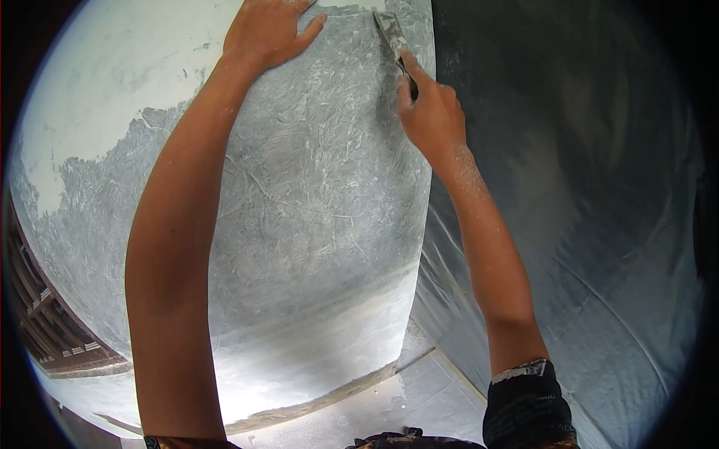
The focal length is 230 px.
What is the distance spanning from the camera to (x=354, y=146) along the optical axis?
33.7 centimetres

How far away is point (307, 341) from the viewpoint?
0.564 m

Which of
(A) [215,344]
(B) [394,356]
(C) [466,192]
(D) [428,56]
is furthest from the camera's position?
(B) [394,356]

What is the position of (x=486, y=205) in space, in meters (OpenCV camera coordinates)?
(0.145, -0.028, 0.233)

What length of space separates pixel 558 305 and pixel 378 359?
0.805 metres

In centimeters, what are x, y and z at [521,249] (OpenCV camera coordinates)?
(36.1, 4.2, 41.6)

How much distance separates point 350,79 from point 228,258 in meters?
0.332

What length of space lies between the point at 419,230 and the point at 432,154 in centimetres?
30.4

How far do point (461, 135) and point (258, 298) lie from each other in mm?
437

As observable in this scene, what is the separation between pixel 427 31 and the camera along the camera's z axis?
0.260 metres

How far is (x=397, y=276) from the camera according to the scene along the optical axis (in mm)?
588

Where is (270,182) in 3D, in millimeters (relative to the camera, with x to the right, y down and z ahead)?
(-125, -68, 305)

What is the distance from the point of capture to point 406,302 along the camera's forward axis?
0.697 metres

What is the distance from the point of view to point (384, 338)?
791mm

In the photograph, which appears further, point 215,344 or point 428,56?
point 215,344

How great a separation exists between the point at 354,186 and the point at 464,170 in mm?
194

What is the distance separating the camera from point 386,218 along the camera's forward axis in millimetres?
451

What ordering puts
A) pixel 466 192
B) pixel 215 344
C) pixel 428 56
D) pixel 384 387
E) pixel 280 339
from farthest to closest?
pixel 384 387
pixel 280 339
pixel 215 344
pixel 428 56
pixel 466 192

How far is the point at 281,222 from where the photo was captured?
350 millimetres

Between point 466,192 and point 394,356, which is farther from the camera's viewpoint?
point 394,356

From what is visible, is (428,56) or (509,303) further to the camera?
(428,56)

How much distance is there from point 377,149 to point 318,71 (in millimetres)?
159

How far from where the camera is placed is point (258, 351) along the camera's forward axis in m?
0.497
